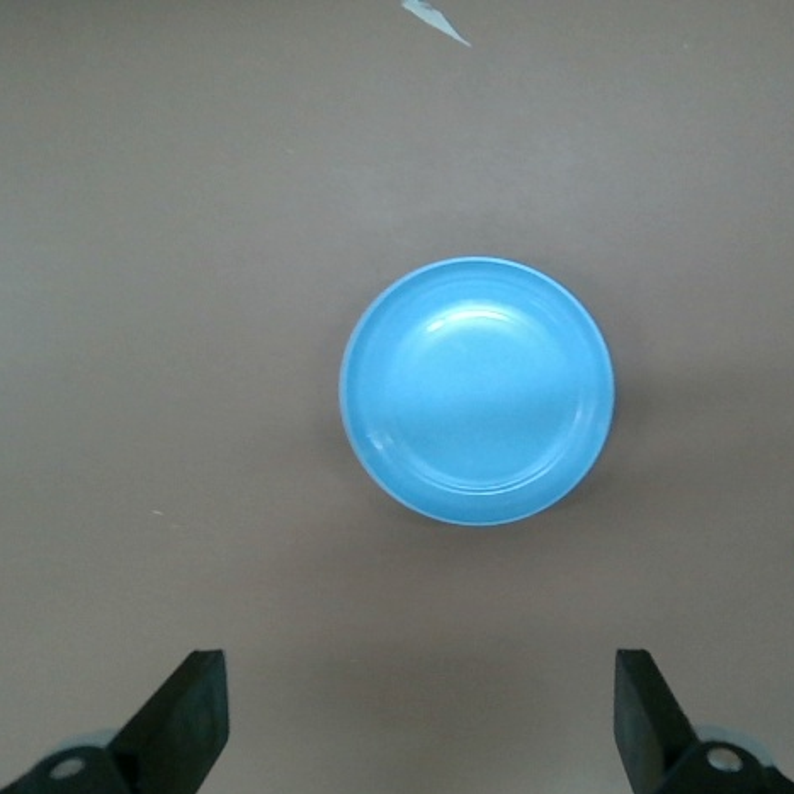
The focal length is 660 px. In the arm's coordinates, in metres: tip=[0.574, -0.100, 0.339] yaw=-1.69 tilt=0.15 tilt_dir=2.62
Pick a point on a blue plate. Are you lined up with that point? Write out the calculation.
Blue plate: pixel (480, 378)
Spot straight below the gripper: (476, 397)
Offset right in the picture ~ 0.002 m
Offset up in the picture ~ 0.014 m
Picture right, in the arm's axes = (cos(yaw), sin(yaw)) = (cos(-1.69), sin(-1.69)) = (-0.119, -0.993)
Picture up, in the arm's axes = (-sin(yaw), cos(yaw)) = (0.993, -0.119)
Move = offset right * picture right + offset up * picture up = 0.002 * (-0.119, -0.993) + 0.014 * (0.993, -0.119) = (0.014, -0.004) m
Goal = tip + move = (0.574, -0.100) + (0.014, -0.004) = (0.588, -0.104) m
Length of the move = sqrt(0.014**2 + (-0.004)**2) = 0.015 m
Lined up (within 0.02 m)? 0.015 < 0.02, so yes
